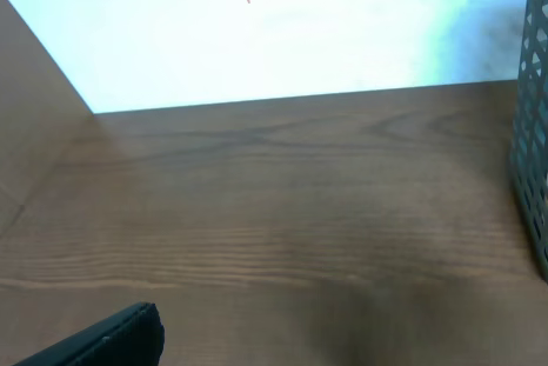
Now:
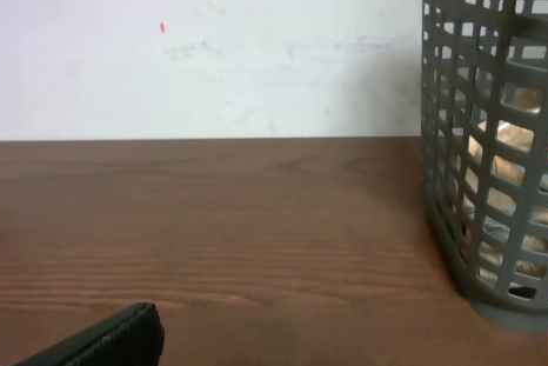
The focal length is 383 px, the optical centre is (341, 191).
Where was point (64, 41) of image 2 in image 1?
[164, 21]
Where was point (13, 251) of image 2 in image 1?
[176, 229]
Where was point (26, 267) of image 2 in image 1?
[190, 244]
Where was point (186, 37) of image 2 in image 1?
[272, 5]
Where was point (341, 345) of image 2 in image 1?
[440, 322]
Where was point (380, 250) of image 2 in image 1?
[469, 228]
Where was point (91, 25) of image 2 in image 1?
[185, 4]
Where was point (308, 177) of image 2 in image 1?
[398, 142]
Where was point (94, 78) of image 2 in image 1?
[194, 51]
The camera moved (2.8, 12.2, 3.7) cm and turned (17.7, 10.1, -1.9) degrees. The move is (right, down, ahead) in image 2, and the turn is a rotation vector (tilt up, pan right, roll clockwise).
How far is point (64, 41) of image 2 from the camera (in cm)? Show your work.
Match in image 1: (164, 21)
Lens distortion: small
With the camera's turn undone = (164, 21) rotated by (-17.7, -10.1, 1.9) degrees = (99, 133)
Disparity in y = 133 - 41 = 92 px
Pixels from centre = 133 - 191 = -58 px
Depth = (focal length * move down - pixels from centre * move ahead) / disparity = (383 * 12.2 - (-58) * 3.7) / 92 = (4672.6 - (-214.6)) / 92 = 4887.2 / 92 = 53.1 cm
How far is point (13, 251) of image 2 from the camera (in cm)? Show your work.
Match in image 1: (176, 229)
Lens distortion: small
With the camera's turn undone = (176, 229) rotated by (-17.7, -10.1, 1.9) degrees = (65, 360)
Disparity in y = 360 - 251 = 109 px
Pixels from centre = 360 - 191 = 169 px
Depth = (focal length * move down - pixels from centre * move ahead) / disparity = (383 * 12.2 - 169 * 3.7) / 109 = (4672.6 - 625.3) / 109 = 4047.3 / 109 = 37.1 cm
